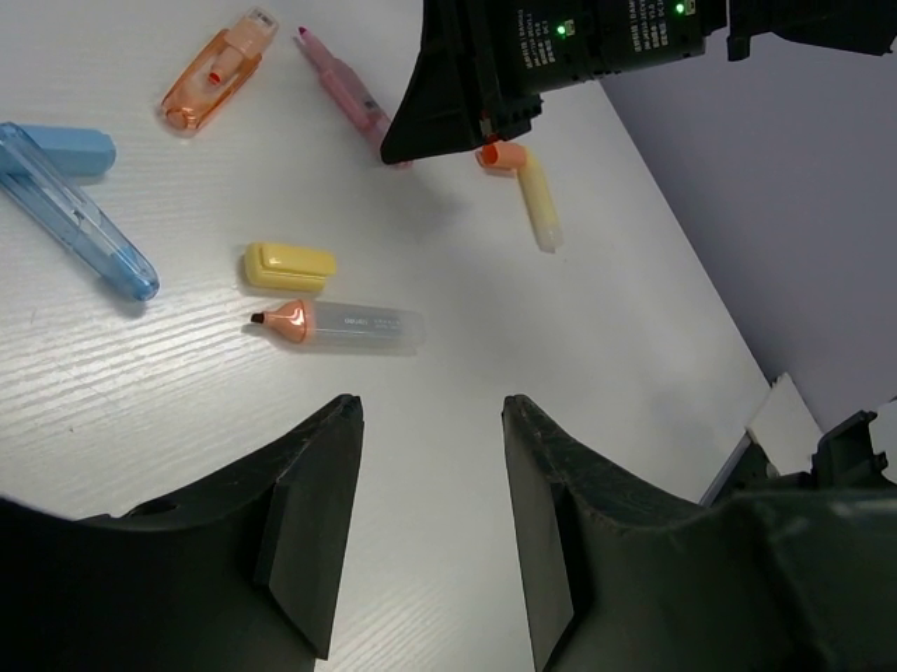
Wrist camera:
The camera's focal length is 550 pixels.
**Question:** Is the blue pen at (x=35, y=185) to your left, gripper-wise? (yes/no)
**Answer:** Yes

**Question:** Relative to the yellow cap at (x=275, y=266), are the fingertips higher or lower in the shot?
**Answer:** Lower

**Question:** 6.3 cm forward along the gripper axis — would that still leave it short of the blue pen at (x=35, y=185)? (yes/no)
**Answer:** Yes

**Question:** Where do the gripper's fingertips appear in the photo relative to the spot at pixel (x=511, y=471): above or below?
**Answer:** Above

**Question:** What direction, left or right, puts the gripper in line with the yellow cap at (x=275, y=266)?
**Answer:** Left

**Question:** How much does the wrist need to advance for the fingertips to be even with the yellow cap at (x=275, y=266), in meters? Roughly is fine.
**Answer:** Roughly 0.12 m

